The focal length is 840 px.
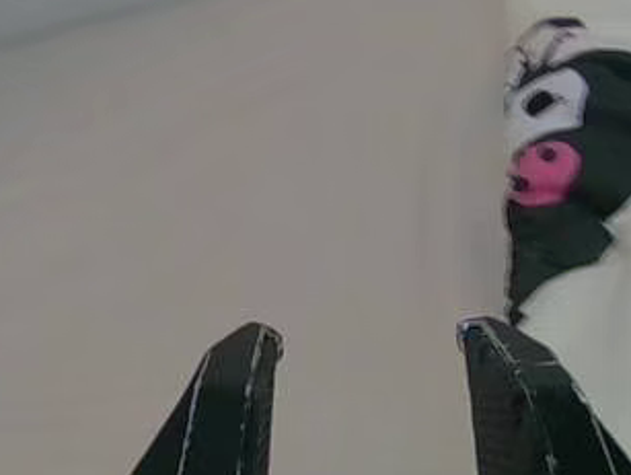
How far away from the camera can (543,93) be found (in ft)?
1.562

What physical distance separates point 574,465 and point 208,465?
1.33 inches

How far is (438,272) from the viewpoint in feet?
1.561

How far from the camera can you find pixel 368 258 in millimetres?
509

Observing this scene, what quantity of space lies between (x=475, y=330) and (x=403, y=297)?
366mm

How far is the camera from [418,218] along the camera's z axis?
519 mm

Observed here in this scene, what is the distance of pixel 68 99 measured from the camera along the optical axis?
866mm

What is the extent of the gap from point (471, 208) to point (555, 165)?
0.298 feet

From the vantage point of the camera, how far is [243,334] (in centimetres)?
10.1

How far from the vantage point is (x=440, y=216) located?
20.19 inches

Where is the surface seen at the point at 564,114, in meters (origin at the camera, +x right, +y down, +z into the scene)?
(0.132, -0.066, 0.447)

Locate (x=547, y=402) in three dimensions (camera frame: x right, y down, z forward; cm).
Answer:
(2.4, 1.7, 8.6)

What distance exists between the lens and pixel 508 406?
0.093 meters

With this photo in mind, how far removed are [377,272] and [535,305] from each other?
0.485 ft

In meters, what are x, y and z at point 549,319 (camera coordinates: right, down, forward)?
(0.096, 0.034, 0.348)

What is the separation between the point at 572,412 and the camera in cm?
8.4
